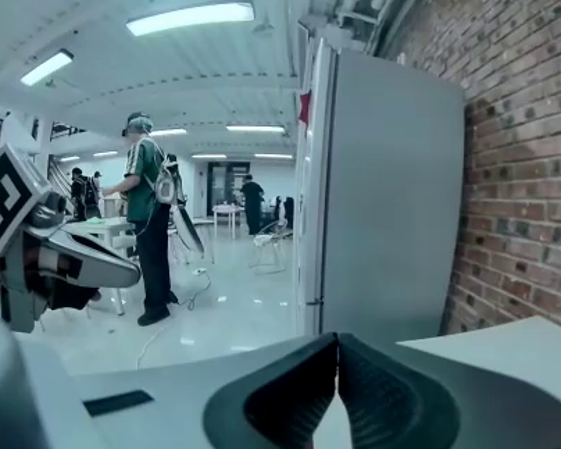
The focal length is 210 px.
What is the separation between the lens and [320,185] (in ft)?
1.930

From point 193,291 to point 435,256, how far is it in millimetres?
2449

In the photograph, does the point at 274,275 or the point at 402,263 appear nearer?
the point at 402,263

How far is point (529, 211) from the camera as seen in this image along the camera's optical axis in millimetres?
315

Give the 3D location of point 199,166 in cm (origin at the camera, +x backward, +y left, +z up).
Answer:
(-440.6, 171.9, 119.7)

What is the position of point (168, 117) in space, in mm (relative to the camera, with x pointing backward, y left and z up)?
(-4485, 2616, 2358)

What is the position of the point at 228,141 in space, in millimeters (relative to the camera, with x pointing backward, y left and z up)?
(-4261, 1105, 1678)

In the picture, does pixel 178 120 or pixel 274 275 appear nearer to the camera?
pixel 274 275

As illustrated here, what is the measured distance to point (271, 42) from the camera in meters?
2.239

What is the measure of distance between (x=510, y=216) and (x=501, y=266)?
165mm

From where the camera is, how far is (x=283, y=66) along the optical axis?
272.5cm

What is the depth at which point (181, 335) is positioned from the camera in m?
1.539

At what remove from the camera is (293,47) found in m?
2.286

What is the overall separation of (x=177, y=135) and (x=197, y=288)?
139.43 inches

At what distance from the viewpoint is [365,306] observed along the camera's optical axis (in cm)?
62.5

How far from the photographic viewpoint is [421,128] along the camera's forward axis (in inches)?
21.49

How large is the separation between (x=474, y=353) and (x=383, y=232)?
421 mm

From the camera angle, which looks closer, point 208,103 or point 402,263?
point 402,263

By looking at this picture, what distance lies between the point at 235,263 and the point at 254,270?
461 mm

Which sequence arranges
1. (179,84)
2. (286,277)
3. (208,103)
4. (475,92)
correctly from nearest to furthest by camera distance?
(475,92), (286,277), (179,84), (208,103)

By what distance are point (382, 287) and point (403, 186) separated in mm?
339

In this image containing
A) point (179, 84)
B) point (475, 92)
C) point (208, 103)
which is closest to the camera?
point (475, 92)

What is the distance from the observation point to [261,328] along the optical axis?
64.69 inches
